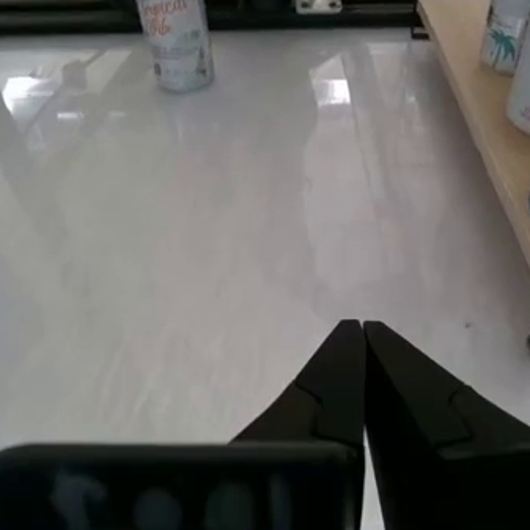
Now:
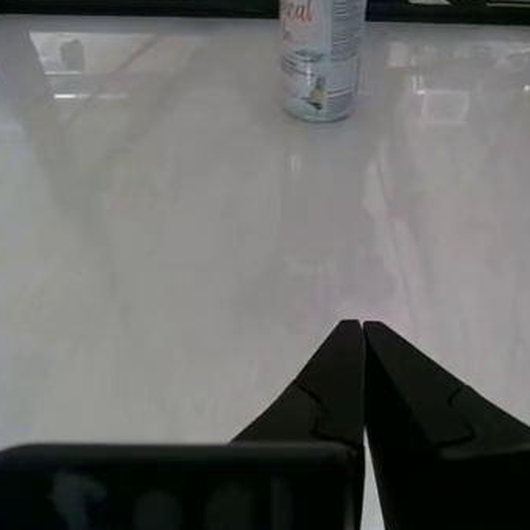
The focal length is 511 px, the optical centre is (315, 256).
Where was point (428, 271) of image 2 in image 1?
[256, 223]
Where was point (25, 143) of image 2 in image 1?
out of view
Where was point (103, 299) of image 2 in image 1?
out of view
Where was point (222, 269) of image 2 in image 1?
[94, 226]
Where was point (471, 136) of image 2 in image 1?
[324, 120]
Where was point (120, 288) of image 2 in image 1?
[13, 242]
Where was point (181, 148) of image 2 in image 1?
[83, 139]
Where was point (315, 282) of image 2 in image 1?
[164, 233]
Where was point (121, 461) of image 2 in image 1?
on the gripper
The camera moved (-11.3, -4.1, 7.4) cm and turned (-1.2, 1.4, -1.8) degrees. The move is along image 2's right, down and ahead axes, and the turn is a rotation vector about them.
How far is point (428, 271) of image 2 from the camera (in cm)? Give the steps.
Same point in image 1: (256, 223)
Lens distortion: small
With the camera's turn undone = (256, 223) rotated by (1.2, -1.4, 1.8) degrees = (244, 210)
Parallax in x = 244 - 428 = -184 px
Pixels from centre = 244 - 315 = -71 px
Depth = (focal length * move right - pixels from centre * move ahead) / parallax = (511 * (-11.3) - (-71) * 7.4) / (-184) = (-5774.3 - (-525.4)) / (-184) = -5248.9 / (-184) = 28.5 cm
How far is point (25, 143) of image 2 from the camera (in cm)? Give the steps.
Same point in image 1: out of view, so can't triangulate
Depth by eye ≈ 34.9 cm
